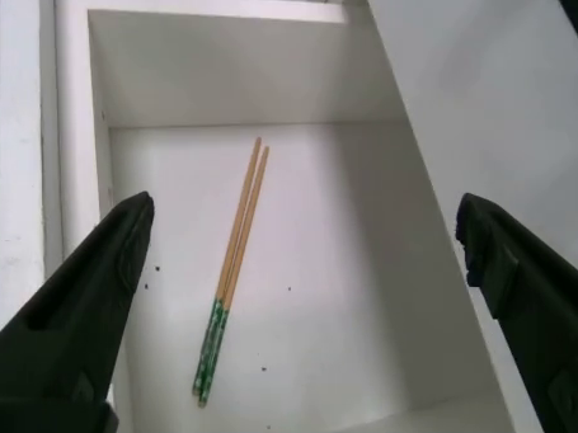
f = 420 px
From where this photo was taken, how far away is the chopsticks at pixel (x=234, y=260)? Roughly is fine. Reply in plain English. 0.35 m, roughly.
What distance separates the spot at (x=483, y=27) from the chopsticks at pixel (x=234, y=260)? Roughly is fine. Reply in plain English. My estimate is 0.25 m.
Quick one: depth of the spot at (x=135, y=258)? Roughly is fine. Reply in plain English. Roughly 0.10 m from the viewpoint.
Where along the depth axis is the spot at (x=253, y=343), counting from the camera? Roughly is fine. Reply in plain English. Close to 0.33 m.
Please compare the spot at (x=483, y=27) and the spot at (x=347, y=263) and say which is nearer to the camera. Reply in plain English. The spot at (x=483, y=27) sits closer.
